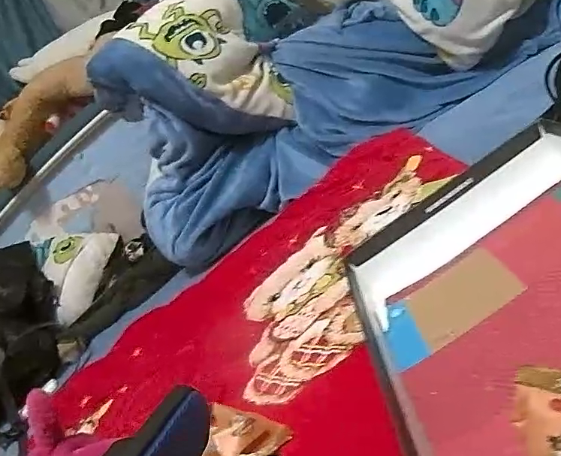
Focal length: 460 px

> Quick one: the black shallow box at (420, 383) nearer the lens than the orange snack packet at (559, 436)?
No
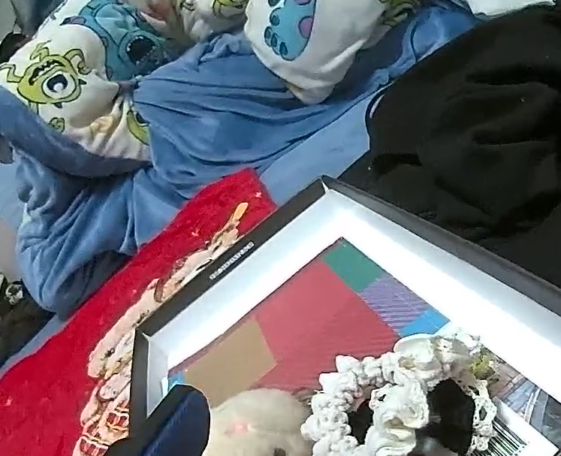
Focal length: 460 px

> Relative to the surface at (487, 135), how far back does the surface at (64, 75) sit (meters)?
The surface at (64, 75) is 0.596 metres farther back.
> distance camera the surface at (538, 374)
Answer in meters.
It's 0.152 metres away.
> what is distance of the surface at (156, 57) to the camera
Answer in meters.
Close to 1.051 metres.
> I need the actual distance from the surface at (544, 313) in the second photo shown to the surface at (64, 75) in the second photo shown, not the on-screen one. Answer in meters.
Estimated: 0.949 metres.
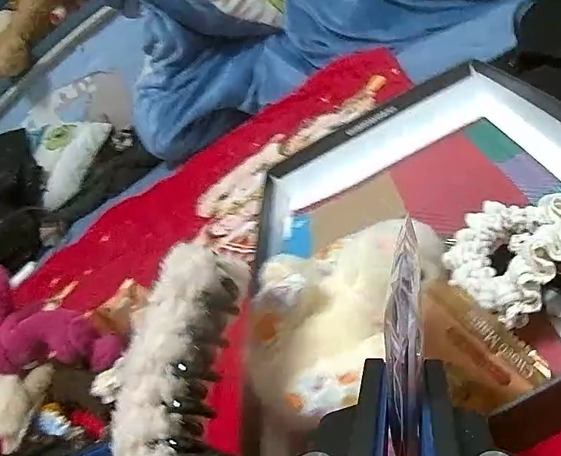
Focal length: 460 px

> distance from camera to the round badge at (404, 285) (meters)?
Its depth is about 0.118 metres.
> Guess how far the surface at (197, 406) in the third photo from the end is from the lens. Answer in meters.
The depth is 0.107 metres.
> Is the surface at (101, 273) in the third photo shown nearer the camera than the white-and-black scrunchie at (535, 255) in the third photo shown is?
No
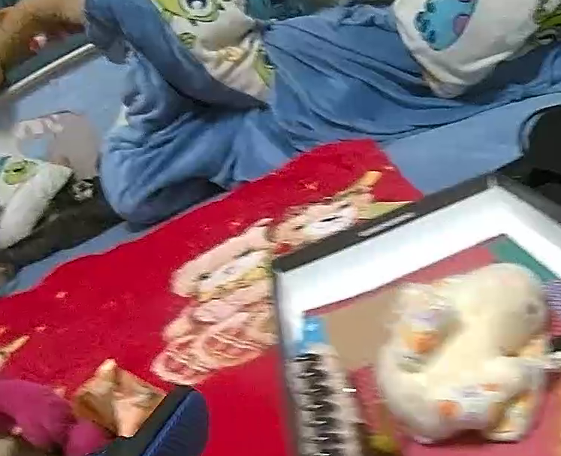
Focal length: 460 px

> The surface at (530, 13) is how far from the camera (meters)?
Estimated at 0.667 metres.
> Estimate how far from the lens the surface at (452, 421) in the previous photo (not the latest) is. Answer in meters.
I'd estimate 0.084 metres.
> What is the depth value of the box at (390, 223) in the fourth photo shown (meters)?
Approximately 0.386 metres.
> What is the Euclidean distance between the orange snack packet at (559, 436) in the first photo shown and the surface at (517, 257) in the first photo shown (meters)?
Close to 0.171 metres.
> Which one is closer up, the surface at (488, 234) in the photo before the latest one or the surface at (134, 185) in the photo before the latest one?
The surface at (488, 234) in the photo before the latest one is nearer.
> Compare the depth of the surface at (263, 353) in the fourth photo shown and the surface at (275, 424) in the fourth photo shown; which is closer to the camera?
I'd say the surface at (275, 424) in the fourth photo shown.
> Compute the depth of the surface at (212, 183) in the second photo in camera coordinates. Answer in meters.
Close to 0.802 metres.
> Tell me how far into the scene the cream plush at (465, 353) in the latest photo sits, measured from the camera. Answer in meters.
Roughly 0.193 metres.
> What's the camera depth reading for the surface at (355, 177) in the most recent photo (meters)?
The depth is 0.614 metres.
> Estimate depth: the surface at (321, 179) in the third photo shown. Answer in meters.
0.400 metres from the camera.
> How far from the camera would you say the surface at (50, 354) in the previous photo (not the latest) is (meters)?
Roughly 0.372 metres.
